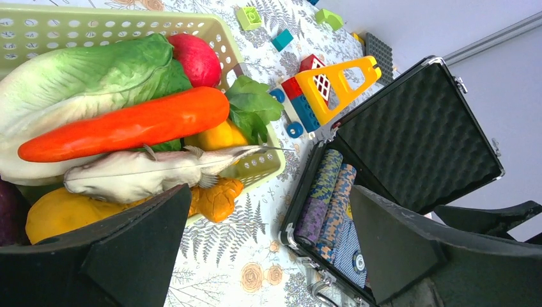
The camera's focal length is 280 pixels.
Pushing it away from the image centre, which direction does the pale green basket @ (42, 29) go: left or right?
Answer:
Left.
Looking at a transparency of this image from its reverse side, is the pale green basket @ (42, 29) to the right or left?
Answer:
Right.
